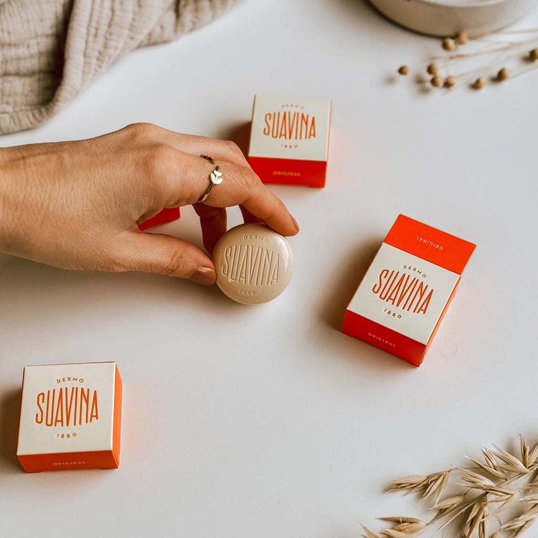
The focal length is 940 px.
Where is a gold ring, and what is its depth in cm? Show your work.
Pixel: (212, 178)
Opposite edges: (204, 201), (214, 159)
Size in the image = √((214 - 204)² + (201 - 159)²) = 43 px
True size ≈ 1.8 cm
Distance from the camera = focal length · true size / size in the image = 940 · 1.8 / 43 = 39.3 cm
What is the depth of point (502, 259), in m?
0.417
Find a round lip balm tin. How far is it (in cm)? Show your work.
Pixel: (252, 264)
Opposite edges: (227, 230), (277, 296)
Size in the image = √((277 - 227)² + (296 - 230)²) = 83 px
True size ≈ 3.5 cm
Distance from the camera = focal length · true size / size in the image = 940 · 3.5 / 83 = 39.6 cm
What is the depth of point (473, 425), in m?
0.387
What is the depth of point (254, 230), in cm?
40.0
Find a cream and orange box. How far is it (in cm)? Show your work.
Pixel: (407, 289)
Opposite edges: (376, 345), (439, 229)
Size in the image = √((439 - 376)² + (345 - 229)²) = 132 px
True size ≈ 5.5 cm
Distance from the camera = focal length · true size / size in the image = 940 · 5.5 / 132 = 39.2 cm
